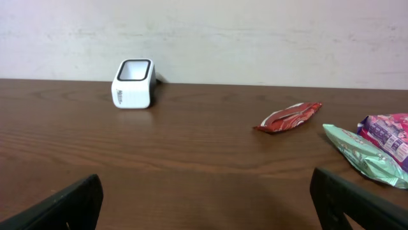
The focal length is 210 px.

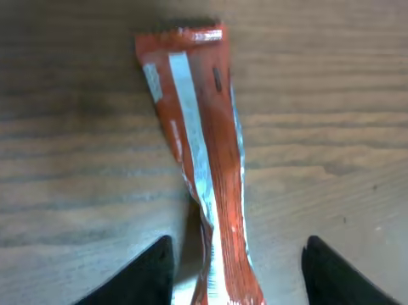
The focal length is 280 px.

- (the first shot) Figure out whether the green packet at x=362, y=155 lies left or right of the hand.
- Right
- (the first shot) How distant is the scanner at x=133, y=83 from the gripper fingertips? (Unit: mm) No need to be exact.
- 417 millimeters
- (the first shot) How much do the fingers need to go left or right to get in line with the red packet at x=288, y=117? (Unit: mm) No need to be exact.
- Right 168 millimeters
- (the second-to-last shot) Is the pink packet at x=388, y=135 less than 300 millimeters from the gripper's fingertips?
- No
